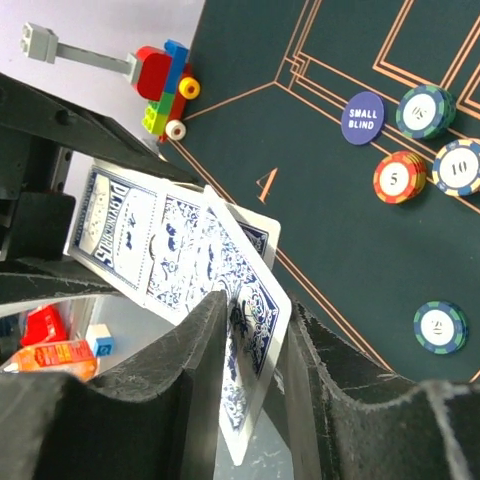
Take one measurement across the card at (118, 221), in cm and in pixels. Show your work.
Physical size ~ 6.3 cm
Edges: (105, 279), (130, 170)
Size in the image = sqrt((130 - 105)**2 + (279 - 170)**2) = 112 px
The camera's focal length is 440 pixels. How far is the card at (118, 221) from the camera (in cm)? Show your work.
Depth = focal length * physical size / size in the image = 440 * 6.3 / 112 = 24.8 cm
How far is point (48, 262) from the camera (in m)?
0.255
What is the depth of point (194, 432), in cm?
7.7
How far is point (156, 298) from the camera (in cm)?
21.0
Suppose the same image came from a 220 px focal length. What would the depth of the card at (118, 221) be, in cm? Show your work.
Depth = focal length * physical size / size in the image = 220 * 6.3 / 112 = 12.4 cm
